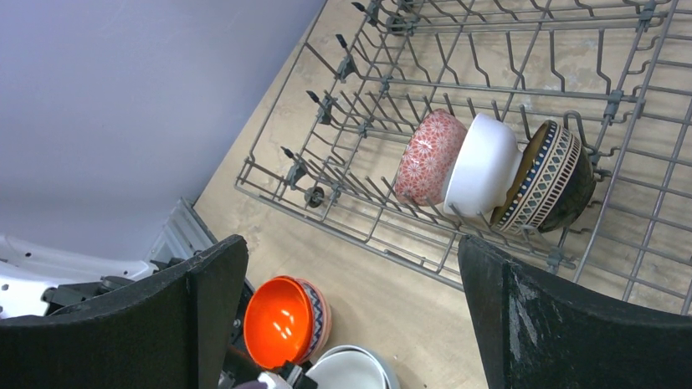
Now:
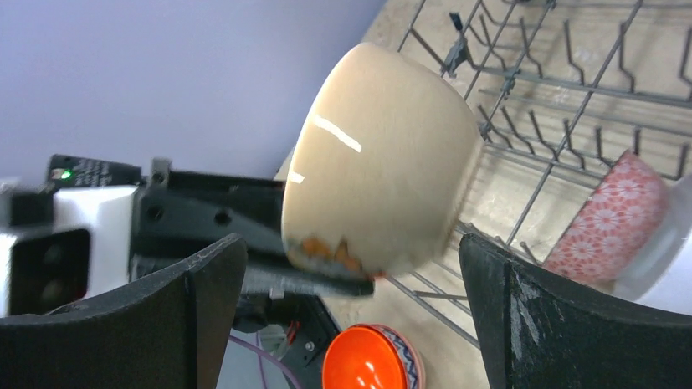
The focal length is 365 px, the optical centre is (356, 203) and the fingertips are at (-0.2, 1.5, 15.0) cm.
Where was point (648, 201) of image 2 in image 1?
[450, 134]
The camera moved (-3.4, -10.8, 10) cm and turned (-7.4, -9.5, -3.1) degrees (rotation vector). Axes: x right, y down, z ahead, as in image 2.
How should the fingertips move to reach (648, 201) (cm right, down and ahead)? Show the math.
Match in image 1: (450, 134)
Lens distortion: small
Without the rotation = (450, 134) rotated by (7.4, 9.5, 3.1) degrees = (528, 85)
Parallax in x = 528 - 648 = -120 px
Pixels from centre = 528 - 356 = 172 px
Depth = (focal length * move right - pixels from centre * move ahead) / parallax = (365 * (-3.4) - 172 * 10) / (-120) = (-1241 - 1720) / (-120) = -2961 / (-120) = 24.7 cm
Right of the camera: about 20.1 cm
Down from the camera: about -0.2 cm
Offset = (right, down, depth) - fingertips = (20.1, -0.2, 24.7) - (-0.2, 1.5, 15.0) = (20.3, -1.7, 9.7) cm
Between the fingers? no
